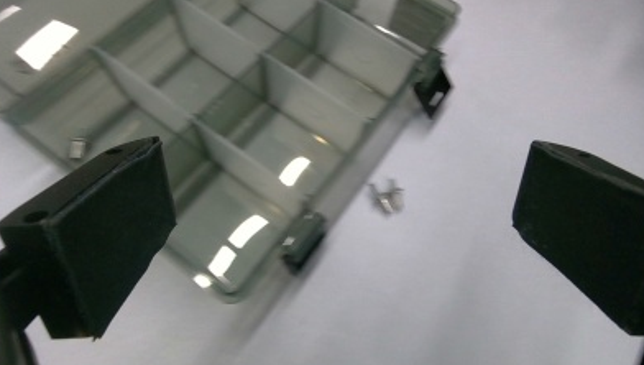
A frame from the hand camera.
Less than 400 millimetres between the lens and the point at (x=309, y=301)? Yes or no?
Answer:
yes
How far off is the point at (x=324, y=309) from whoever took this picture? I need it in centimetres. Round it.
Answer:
about 17 centimetres
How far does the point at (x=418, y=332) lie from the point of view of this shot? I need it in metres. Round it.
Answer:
about 0.17 metres
